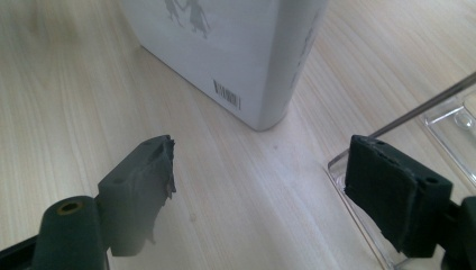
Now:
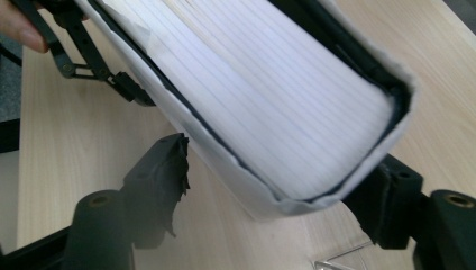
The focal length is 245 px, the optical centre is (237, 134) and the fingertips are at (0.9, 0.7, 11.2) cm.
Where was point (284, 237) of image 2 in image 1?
[289, 147]
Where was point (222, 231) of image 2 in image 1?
[216, 148]
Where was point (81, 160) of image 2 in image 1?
[40, 99]
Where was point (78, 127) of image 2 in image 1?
[31, 63]
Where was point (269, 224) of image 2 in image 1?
[269, 133]
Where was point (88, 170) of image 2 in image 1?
[48, 107]
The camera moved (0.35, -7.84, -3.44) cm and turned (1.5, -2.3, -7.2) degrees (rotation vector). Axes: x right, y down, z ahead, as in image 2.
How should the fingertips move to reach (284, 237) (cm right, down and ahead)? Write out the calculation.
Same point in image 1: (289, 147)
Lens distortion: small
With the camera's turn undone = (289, 147) rotated by (-1.5, 2.3, 7.2) degrees = (297, 161)
Shift in y = 161 - 237 = -76 px
Pixels from centre = 161 - 134 = 27 px
Depth = (focal length * move down - pixels from centre * move ahead) / shift = (245 * (-7.84) - 27 * (-3.44)) / (-76) = (-1920.8 - (-92.88)) / (-76) = -1827.92 / (-76) = 24.1 cm
Right of the camera = (x - centre x) * depth / focal length = (284 - 237) * 24.1 / 245 = 4.6 cm
Down from the camera = (y - centre y) * depth / focal length = (237 - 134) * 24.1 / 245 = 10.1 cm
Offset = (right, down, depth) - fingertips = (4.6, 10.1, 24.1) - (0.9, 0.7, 11.2) = (3.7, 9.4, 12.9) cm
Is that point where the fingertips would close? no
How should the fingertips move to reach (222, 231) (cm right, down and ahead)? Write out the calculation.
Same point in image 1: (216, 148)
Lens distortion: small
With the camera's turn undone = (216, 148) rotated by (-1.5, 2.3, 7.2) degrees = (224, 152)
Shift in y = 152 - 231 = -79 px
Pixels from centre = 152 - 134 = 18 px
Depth = (focal length * move down - pixels from centre * move ahead) / shift = (245 * (-7.84) - 18 * (-3.44)) / (-79) = (-1920.8 - (-61.92)) / (-79) = -1858.88 / (-79) = 23.5 cm
Right of the camera = (x - centre x) * depth / focal length = (222 - 237) * 23.5 / 245 = -1.4 cm
Down from the camera = (y - centre y) * depth / focal length = (231 - 134) * 23.5 / 245 = 9.3 cm
Offset = (right, down, depth) - fingertips = (-1.4, 9.3, 23.5) - (0.9, 0.7, 11.2) = (-2.3, 8.6, 12.3) cm
Is that point where the fingertips would close? no
